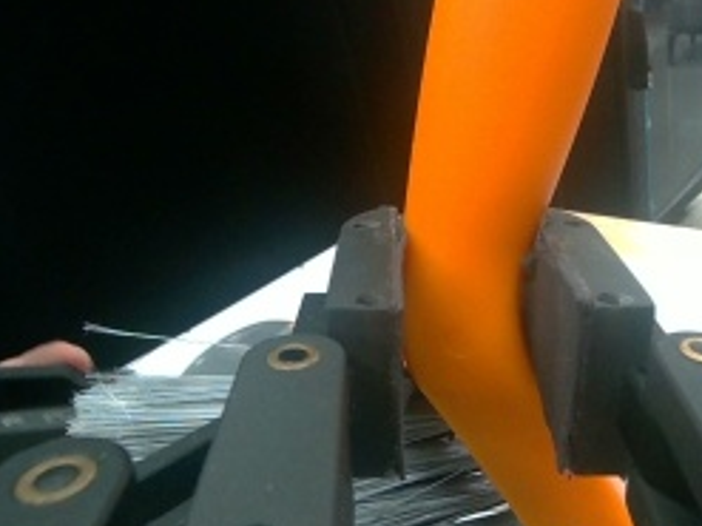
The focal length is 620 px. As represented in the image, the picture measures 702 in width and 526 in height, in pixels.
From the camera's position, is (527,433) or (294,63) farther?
(294,63)

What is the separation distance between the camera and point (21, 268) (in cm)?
101.6

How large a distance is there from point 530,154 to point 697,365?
0.034 metres

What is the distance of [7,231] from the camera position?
39.36 inches

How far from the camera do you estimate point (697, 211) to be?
1878 millimetres

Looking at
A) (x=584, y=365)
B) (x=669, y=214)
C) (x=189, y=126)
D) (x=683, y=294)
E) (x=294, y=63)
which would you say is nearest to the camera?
(x=584, y=365)

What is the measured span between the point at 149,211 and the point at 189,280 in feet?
0.481

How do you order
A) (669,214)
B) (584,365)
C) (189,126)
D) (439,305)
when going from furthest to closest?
(669,214)
(189,126)
(439,305)
(584,365)

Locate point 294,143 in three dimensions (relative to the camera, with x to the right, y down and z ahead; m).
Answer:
(-0.111, -0.242, 1.274)

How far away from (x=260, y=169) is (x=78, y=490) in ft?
3.951

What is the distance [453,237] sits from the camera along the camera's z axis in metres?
0.088

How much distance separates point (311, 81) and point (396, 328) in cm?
125.7

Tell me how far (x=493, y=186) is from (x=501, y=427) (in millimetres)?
39

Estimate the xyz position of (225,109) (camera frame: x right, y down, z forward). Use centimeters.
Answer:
(-22.7, -28.3, 117.1)

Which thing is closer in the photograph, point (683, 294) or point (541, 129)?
point (541, 129)

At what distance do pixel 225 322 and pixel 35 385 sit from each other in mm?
339

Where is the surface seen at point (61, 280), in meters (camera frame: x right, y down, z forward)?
(-0.465, 0.028, 1.051)

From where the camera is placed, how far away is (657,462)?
68 mm

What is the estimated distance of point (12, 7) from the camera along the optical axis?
95.1 centimetres

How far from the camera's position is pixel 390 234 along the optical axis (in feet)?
0.313

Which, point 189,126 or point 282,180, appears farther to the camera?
point 282,180

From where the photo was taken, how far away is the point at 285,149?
1.264 m

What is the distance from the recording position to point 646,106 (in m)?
1.509
